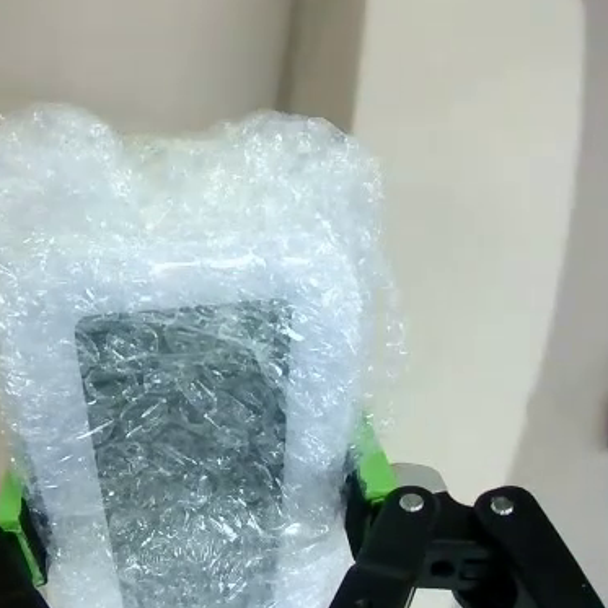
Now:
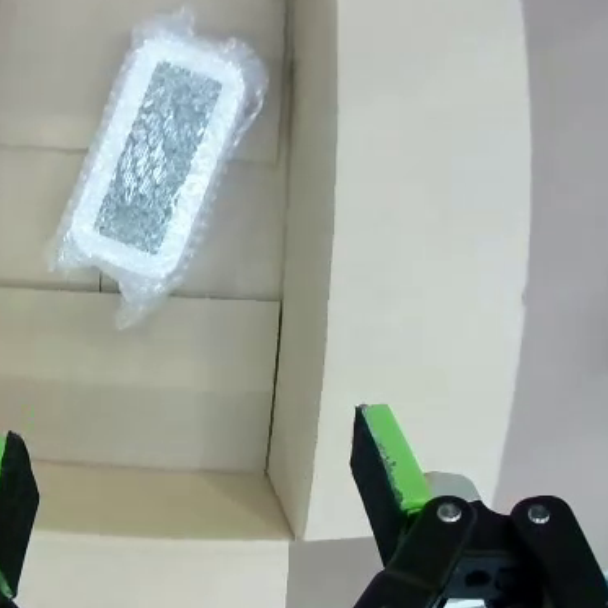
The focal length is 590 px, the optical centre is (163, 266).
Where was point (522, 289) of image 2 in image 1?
[529, 387]
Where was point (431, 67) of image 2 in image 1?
[473, 111]
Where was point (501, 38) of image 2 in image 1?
[558, 85]
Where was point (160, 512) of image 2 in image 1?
hidden
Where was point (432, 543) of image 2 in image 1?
on the gripper
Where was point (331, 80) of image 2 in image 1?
[348, 110]
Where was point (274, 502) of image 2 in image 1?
hidden
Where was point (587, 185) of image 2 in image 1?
[602, 248]
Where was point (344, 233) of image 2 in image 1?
hidden
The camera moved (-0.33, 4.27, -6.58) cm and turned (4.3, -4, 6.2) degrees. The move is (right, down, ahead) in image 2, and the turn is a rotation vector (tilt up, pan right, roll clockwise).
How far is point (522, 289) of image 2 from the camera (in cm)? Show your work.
In image 1: (529, 387)
Lens distortion: too large to triangulate
Depth ≈ 29.0 cm
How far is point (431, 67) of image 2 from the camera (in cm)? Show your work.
In image 1: (473, 111)
Lens distortion: too large to triangulate
Depth ≈ 28.3 cm
